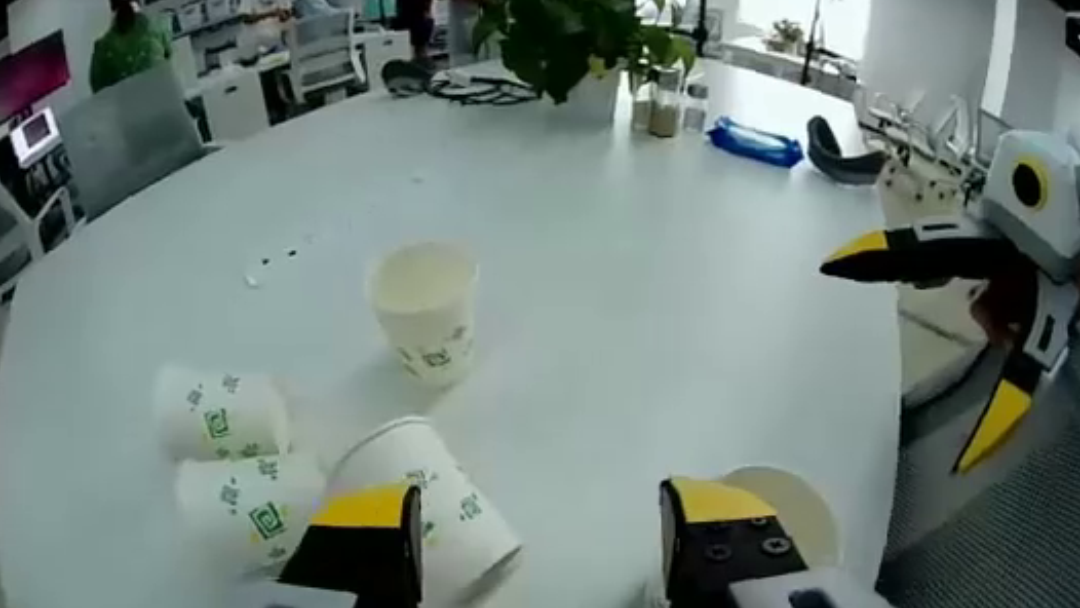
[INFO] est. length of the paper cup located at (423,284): 9.1 centimeters
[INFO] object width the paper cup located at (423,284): 6.0 centimeters
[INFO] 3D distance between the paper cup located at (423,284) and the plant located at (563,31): 50.7 centimeters
